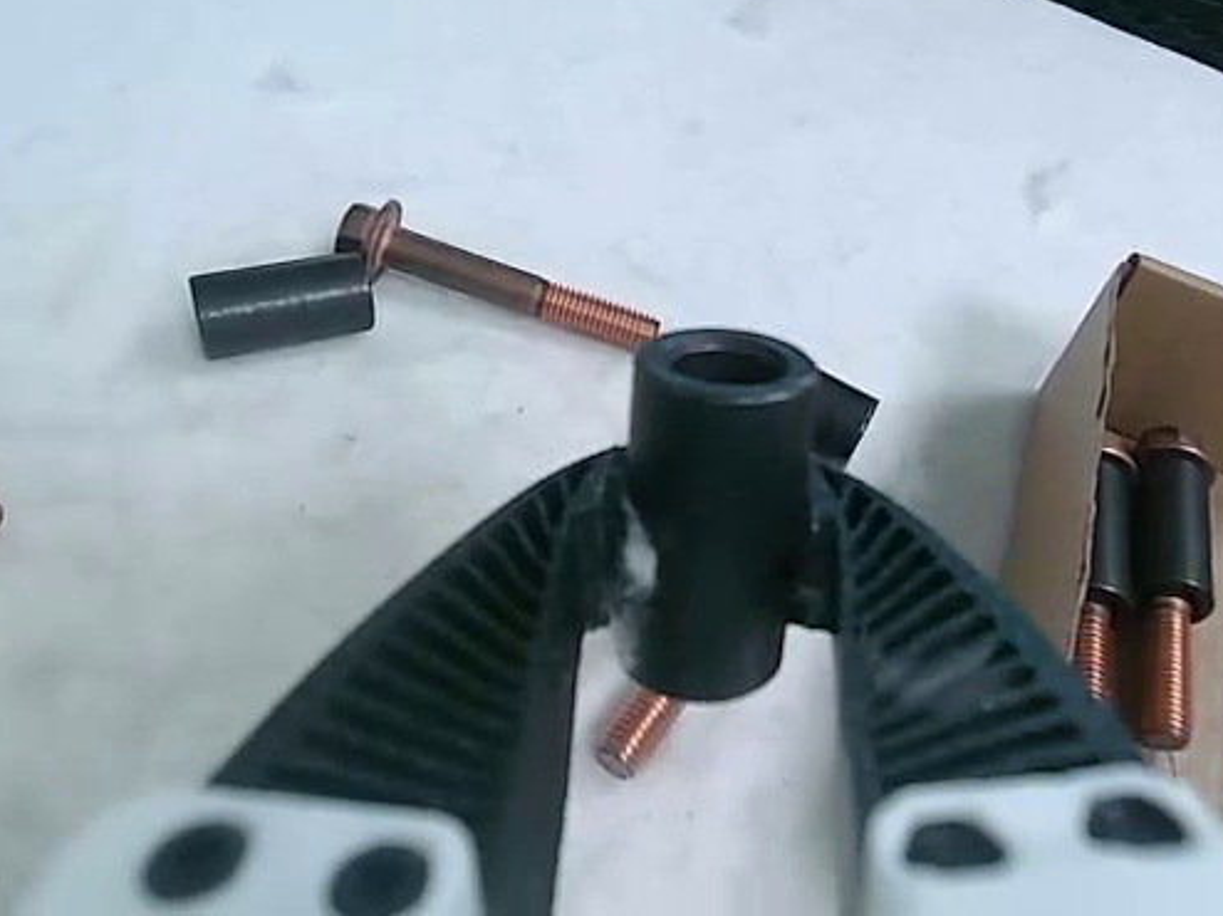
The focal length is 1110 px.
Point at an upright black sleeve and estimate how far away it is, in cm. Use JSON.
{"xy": [724, 434], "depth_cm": 11.9}
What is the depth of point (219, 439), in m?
0.222
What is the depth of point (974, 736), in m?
0.088
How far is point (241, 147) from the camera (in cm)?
27.6
